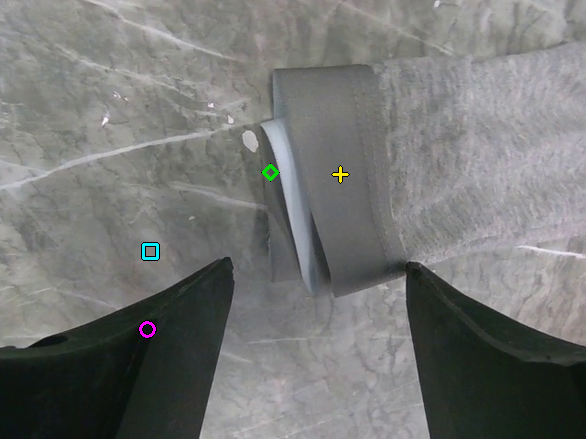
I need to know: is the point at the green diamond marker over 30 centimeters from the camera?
no

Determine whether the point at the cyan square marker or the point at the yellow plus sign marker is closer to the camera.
the point at the yellow plus sign marker

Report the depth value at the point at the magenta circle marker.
approx. 8.6 centimeters

